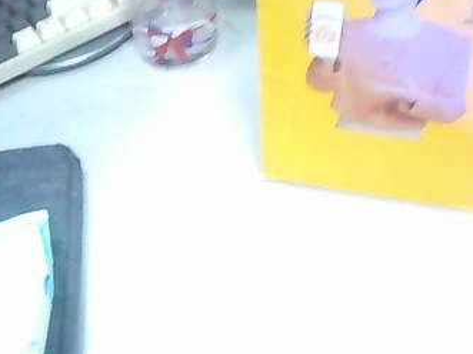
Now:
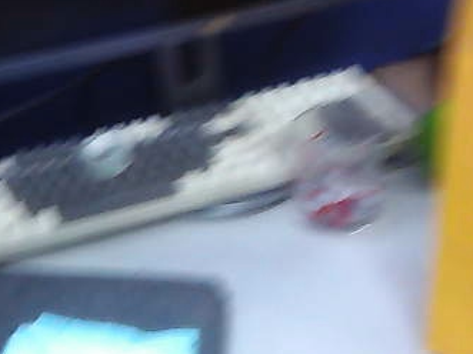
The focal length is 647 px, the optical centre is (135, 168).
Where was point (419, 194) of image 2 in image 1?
[254, 11]
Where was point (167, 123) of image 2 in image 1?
out of view
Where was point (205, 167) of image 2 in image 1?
[36, 21]
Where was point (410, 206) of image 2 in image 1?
[247, 25]
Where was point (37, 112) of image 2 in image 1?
out of view
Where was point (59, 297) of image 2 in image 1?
out of view
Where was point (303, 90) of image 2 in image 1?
out of view
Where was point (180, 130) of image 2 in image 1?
out of view
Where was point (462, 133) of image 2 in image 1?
out of view
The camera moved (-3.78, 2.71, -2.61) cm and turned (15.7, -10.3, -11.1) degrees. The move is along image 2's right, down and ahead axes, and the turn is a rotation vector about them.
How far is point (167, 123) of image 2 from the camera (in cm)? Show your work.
Same point in image 1: out of view, so can't triangulate
Depth by eye: about 68.7 cm
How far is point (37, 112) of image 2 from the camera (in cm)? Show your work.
Same point in image 1: out of view, so can't triangulate
Depth by eye: about 72.0 cm
